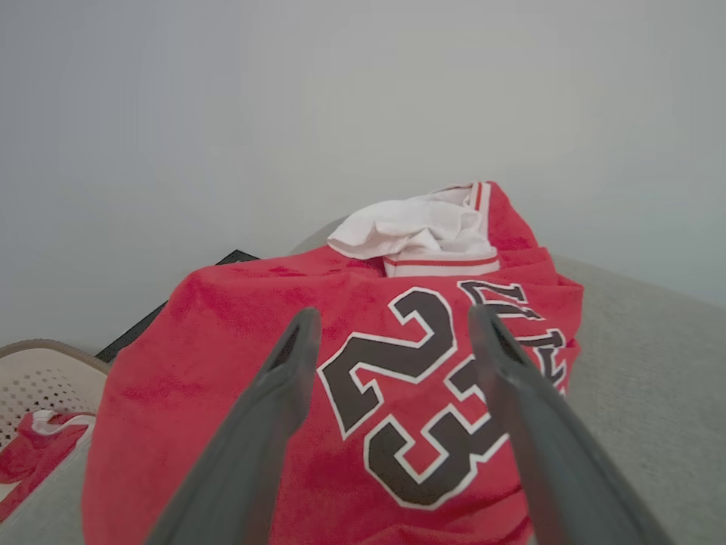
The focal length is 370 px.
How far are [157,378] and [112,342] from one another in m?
0.556

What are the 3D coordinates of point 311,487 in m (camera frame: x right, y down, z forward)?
(-0.024, 0.102, 0.180)

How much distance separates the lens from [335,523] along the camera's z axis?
0.166m

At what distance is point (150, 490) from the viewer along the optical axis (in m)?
0.183

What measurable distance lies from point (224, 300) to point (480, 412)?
0.532 feet

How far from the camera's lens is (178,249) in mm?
727

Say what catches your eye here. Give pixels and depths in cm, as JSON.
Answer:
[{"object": "pale wall", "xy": [398, 91], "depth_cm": 44.9}]

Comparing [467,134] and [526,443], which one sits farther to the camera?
[467,134]

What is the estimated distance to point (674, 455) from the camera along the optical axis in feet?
0.634

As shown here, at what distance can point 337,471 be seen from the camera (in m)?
0.179

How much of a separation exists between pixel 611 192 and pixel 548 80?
0.148 metres

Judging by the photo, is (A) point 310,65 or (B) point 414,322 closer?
(B) point 414,322

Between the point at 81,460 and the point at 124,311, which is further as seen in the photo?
the point at 124,311

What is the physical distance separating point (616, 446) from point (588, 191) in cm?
31.7

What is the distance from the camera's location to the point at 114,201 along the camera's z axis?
1.954 feet

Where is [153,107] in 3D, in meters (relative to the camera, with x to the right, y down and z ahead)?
(-0.320, -0.254, 0.581)

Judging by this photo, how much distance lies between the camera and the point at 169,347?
0.235m

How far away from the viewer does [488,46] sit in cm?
38.0
